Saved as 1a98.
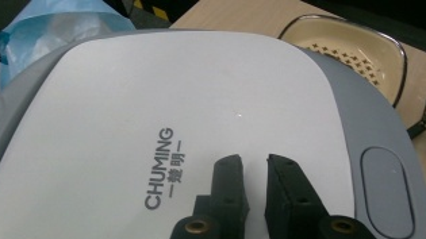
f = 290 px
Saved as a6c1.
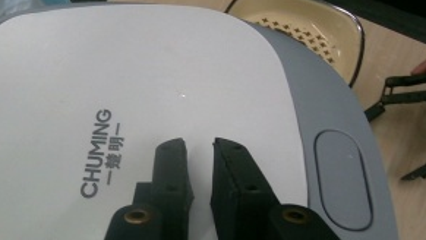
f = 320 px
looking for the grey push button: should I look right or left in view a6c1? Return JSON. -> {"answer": "right"}
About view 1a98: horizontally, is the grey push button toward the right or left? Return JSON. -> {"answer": "right"}
